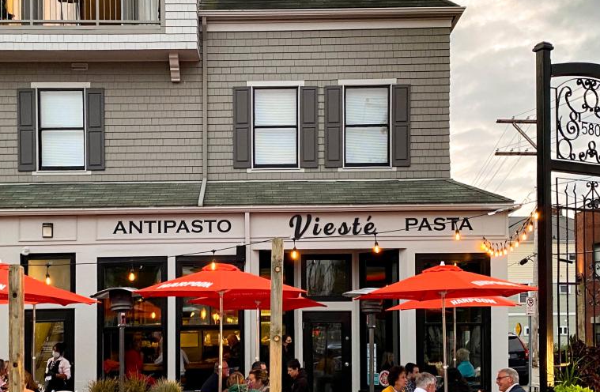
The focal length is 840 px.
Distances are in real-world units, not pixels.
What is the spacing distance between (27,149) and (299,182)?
16.8 ft

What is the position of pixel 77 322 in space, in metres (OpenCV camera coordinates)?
(-3.99, 2.26, 14.78)

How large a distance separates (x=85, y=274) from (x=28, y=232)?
1260mm

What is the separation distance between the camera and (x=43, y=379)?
1471 cm

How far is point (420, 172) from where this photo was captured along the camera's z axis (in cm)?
1602

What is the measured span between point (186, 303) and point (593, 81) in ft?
26.6

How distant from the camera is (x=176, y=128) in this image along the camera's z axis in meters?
15.7

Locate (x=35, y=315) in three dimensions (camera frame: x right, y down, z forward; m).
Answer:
(-4.48, 2.03, 13.92)

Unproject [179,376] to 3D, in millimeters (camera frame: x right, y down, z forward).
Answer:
(-2181, 3263, 14996)

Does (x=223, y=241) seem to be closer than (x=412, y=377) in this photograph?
No

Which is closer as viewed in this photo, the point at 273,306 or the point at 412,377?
the point at 273,306

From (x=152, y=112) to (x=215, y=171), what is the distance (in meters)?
1.62

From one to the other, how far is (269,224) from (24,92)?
524 centimetres

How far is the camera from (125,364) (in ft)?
48.7

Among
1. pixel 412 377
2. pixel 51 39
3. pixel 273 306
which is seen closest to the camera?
pixel 273 306

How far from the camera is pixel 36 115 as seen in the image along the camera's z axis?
15475 mm

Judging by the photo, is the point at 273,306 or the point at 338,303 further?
the point at 338,303

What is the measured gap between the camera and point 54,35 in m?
14.9

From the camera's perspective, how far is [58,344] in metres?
14.4

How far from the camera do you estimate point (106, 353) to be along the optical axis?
1497cm

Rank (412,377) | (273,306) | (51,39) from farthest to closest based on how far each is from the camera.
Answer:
(51,39) → (412,377) → (273,306)

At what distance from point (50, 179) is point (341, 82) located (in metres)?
5.78

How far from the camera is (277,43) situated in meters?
16.0
